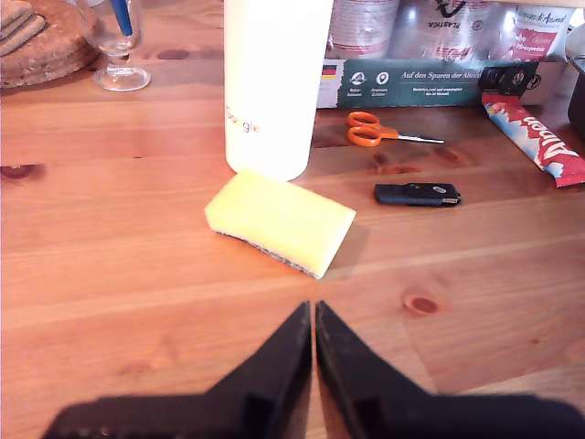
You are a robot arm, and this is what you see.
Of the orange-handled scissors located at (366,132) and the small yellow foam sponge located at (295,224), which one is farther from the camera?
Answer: The orange-handled scissors sits farther back.
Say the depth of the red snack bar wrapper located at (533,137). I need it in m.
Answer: Around 0.388 metres.
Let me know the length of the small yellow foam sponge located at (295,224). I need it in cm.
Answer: around 8.9 centimetres
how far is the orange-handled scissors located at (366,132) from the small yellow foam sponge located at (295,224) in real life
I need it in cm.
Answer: Around 15.9 centimetres.
